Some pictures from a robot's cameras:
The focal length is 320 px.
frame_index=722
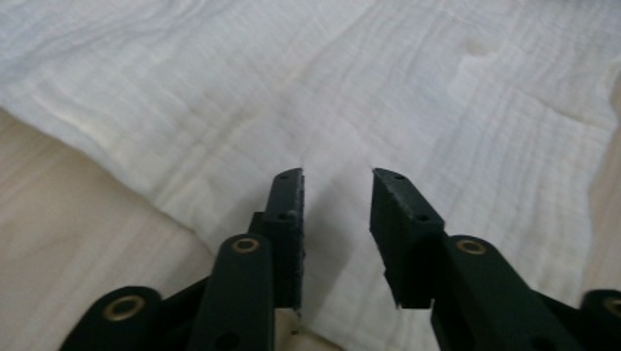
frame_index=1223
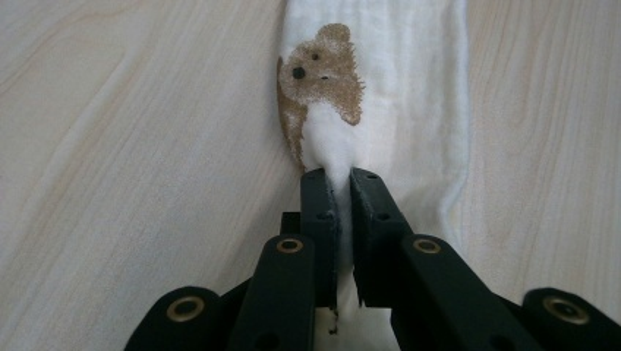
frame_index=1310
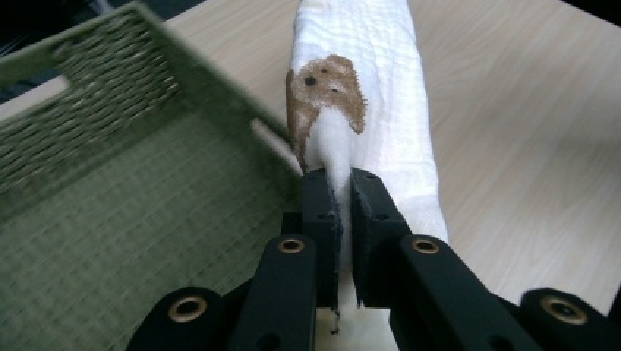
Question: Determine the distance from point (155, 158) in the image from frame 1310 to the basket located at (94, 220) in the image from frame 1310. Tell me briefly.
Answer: Estimated: 81 millimeters.

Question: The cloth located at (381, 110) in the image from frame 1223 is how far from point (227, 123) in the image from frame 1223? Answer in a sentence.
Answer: I'd say 58 millimeters.

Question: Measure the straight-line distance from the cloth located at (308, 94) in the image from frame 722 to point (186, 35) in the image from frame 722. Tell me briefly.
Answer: 65 millimeters

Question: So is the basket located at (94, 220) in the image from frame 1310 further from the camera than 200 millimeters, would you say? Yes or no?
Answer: Yes.

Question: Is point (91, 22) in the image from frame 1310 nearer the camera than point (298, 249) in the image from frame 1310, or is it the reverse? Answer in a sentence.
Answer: It's point (298, 249) in the image from frame 1310.

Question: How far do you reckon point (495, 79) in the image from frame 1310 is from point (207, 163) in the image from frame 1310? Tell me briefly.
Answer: Roughly 379 millimeters in a straight line.

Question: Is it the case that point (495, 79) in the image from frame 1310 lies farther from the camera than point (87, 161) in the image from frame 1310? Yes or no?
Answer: Yes.

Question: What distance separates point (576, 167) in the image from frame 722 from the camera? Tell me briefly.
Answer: Around 152 millimeters.

